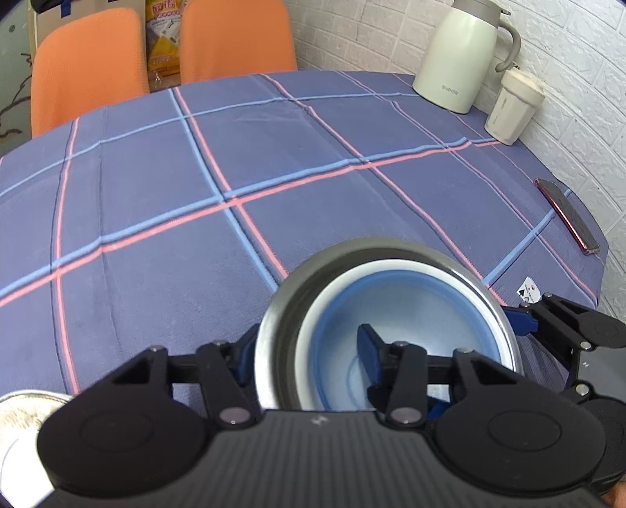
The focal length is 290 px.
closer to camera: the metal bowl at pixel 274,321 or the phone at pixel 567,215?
metal bowl
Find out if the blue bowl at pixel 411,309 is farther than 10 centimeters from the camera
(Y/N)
Y
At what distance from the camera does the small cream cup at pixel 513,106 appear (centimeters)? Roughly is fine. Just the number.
39
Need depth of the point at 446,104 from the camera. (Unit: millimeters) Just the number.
467
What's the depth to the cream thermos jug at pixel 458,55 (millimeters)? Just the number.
393
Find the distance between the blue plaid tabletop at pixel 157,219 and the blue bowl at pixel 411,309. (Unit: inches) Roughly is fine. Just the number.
8
